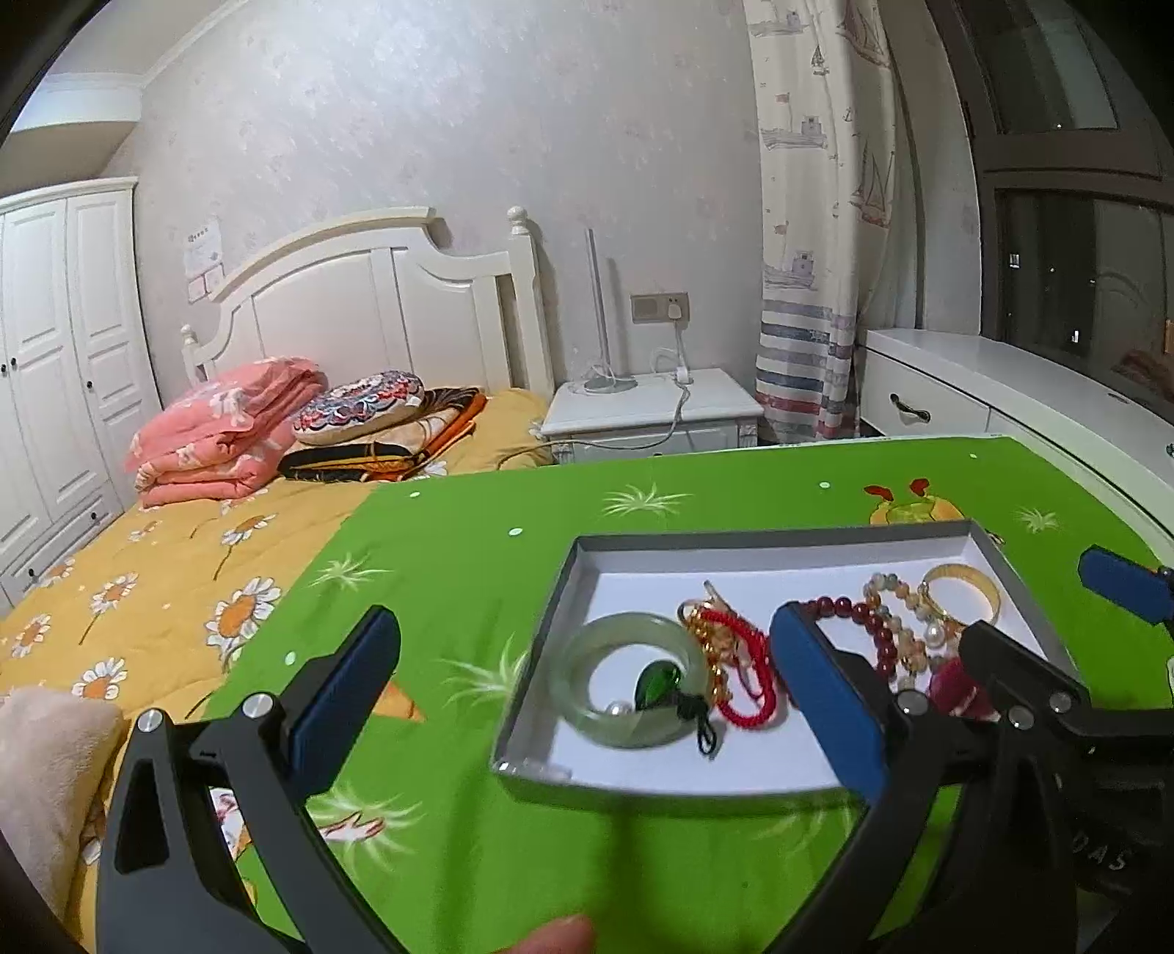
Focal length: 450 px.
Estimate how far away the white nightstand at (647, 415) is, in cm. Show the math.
True size ~ 52.1 cm
Edges: (543, 425), (758, 405)
Size in the image = sqrt((758 - 543)**2 + (425 - 405)**2) = 216 px
Distance = focal length * true size / size in the image = 450 * 52.1 / 216 = 108.5 cm
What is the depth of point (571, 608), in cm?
25.8
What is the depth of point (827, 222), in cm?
78.9
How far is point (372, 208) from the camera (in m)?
1.15
